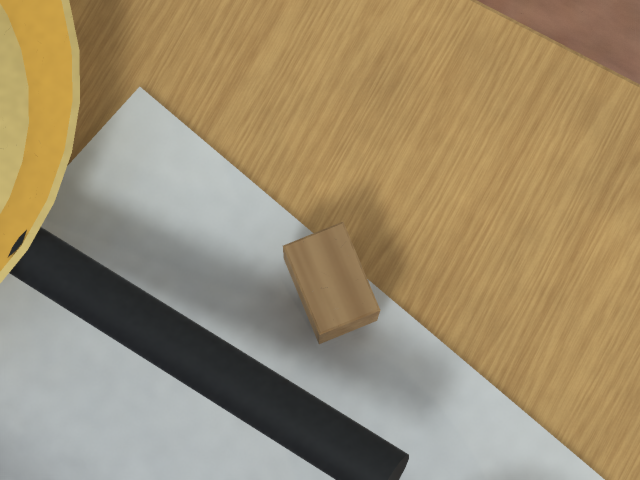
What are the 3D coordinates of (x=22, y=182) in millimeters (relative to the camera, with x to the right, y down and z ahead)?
(-122, -23, 672)

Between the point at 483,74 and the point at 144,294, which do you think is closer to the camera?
the point at 144,294

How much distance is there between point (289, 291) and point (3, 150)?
0.133 m

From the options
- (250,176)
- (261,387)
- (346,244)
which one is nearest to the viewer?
(261,387)

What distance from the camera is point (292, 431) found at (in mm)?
601

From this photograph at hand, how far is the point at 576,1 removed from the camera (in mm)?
979

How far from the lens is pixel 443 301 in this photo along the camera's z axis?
678mm

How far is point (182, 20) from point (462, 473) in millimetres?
223

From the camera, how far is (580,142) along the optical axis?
690 millimetres

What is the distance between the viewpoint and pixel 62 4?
2.138 ft

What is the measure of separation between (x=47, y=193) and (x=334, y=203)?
121 mm

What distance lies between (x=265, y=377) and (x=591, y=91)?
7.70 inches

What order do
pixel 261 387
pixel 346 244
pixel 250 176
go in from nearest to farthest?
pixel 261 387, pixel 346 244, pixel 250 176

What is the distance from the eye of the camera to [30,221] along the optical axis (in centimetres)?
64.1

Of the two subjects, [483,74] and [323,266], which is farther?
[483,74]

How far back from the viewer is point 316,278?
2.107 ft

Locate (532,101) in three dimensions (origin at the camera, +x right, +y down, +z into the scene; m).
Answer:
(0.089, -0.058, 0.693)

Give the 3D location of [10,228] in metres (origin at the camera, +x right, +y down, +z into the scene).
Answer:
(-0.124, -0.005, 0.657)

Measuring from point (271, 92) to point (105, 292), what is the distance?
0.123 metres

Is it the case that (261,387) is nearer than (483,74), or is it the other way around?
(261,387)

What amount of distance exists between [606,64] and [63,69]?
1.607 ft

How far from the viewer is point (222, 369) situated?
0.610 metres

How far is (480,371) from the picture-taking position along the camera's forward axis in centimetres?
67.3
